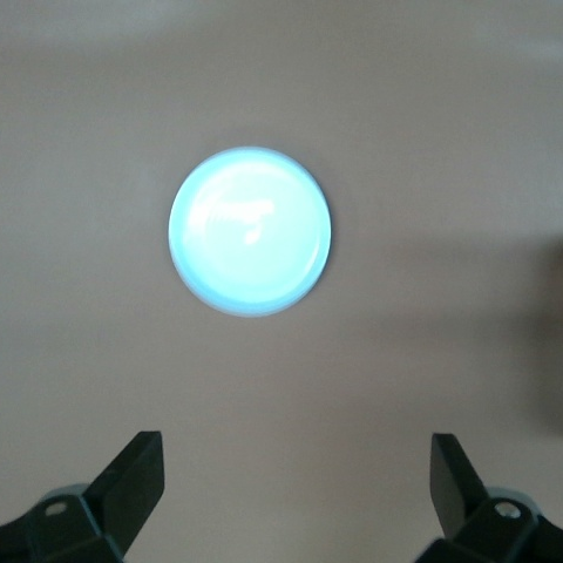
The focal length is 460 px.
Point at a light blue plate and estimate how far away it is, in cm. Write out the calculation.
Location: (249, 231)
Edge pixels: (249, 148), (249, 316)
Span in pixels = 316 - 148 = 168 px
Actual span: about 19.1 cm
Distance from the camera = focal length * actual span / span in pixels = 460 * 19.1 / 168 = 52.3 cm
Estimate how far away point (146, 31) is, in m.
0.507
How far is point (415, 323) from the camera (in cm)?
54.7
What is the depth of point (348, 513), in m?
0.583
